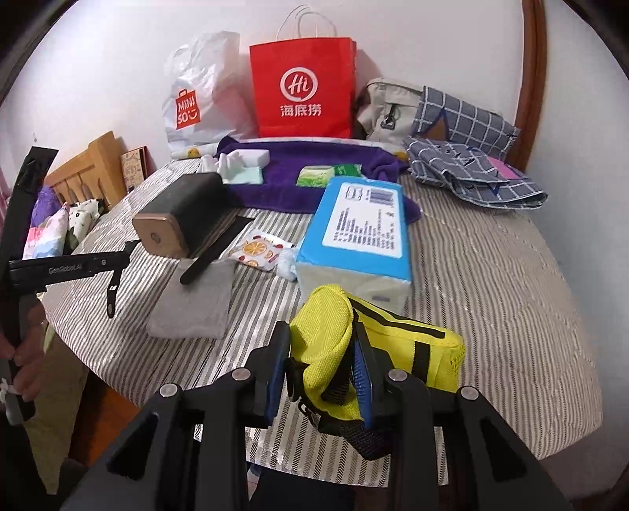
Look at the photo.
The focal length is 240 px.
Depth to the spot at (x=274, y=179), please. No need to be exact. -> In this image, the depth of the spot at (x=274, y=179) is roughly 398 mm.
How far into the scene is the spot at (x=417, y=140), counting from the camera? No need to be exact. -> In camera coordinates, the spot at (x=417, y=140) has a depth of 398 mm.
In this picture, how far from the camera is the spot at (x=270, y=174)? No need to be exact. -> The estimated depth of the spot at (x=270, y=174) from the camera is 411 mm.
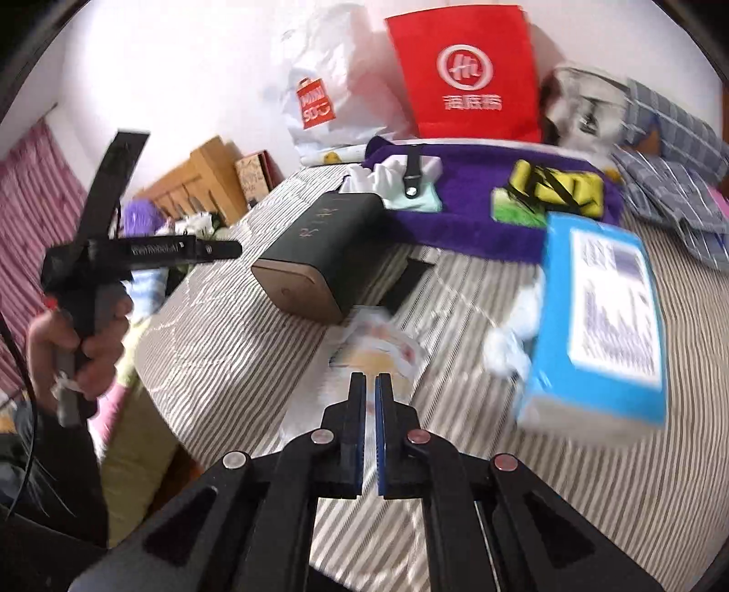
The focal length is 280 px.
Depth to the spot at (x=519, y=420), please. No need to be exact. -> In this image, the depth of the spot at (x=519, y=420) is roughly 140 mm.
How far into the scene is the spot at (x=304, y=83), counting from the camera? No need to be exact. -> In camera coordinates, the spot at (x=304, y=83) has a depth of 391 mm.
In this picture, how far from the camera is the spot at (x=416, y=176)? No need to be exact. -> The estimated depth of the spot at (x=416, y=176) from the camera is 330 mm.
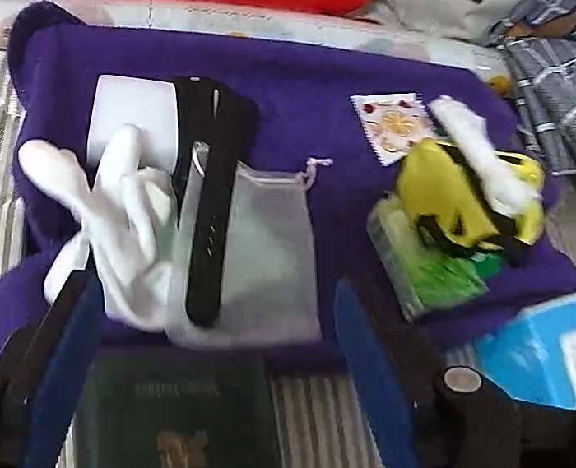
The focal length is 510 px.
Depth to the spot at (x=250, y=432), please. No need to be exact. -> In this image, the depth of the spot at (x=250, y=432) is roughly 185 mm.
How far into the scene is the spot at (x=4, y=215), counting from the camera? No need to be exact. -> In camera coordinates, the spot at (x=4, y=215) has a depth of 249 mm.
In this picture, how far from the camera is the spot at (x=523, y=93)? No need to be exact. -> The estimated depth of the spot at (x=523, y=93) from the camera is 405 mm.
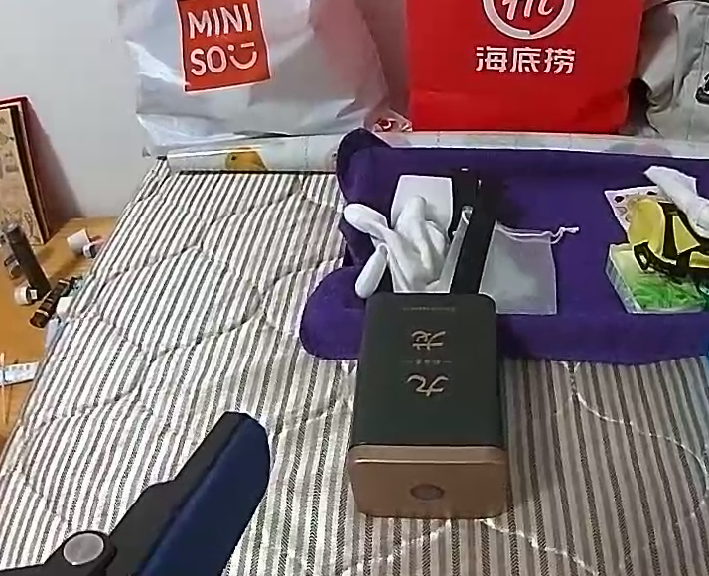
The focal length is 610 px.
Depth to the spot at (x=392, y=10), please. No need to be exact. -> In this image, the depth of the spot at (x=392, y=10) is roughly 632 mm.
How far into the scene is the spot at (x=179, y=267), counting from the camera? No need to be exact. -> In camera coordinates, the spot at (x=179, y=267) has a depth of 511 mm.
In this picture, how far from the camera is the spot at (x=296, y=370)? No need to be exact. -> The estimated depth of the spot at (x=296, y=370) from the camera is 420 mm.
